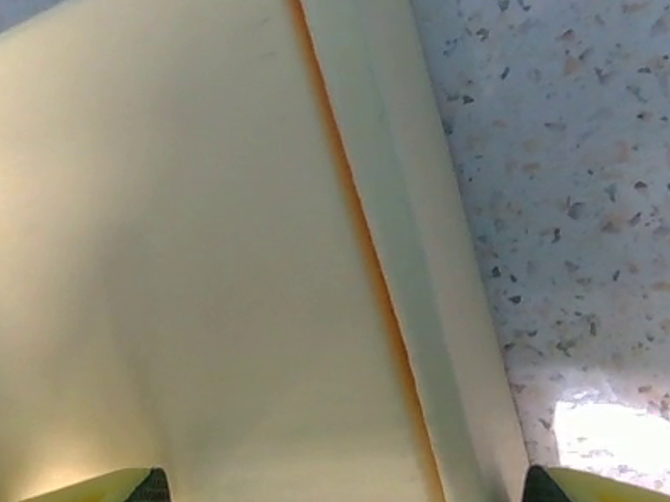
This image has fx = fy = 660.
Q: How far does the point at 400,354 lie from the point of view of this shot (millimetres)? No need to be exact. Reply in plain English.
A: The depth is 79 mm.
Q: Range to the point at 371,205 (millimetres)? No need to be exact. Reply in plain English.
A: The point at 371,205 sits about 76 mm away.
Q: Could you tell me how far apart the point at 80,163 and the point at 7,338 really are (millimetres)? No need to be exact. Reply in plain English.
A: About 31 mm, straight-line.
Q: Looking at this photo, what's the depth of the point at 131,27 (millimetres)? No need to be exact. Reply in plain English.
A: About 81 mm.
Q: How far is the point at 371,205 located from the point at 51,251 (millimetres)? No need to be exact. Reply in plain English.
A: I'd say 47 mm.
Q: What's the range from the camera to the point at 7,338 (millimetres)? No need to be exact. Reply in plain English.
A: Around 98 mm.
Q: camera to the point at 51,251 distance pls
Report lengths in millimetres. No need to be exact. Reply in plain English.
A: About 92 mm.
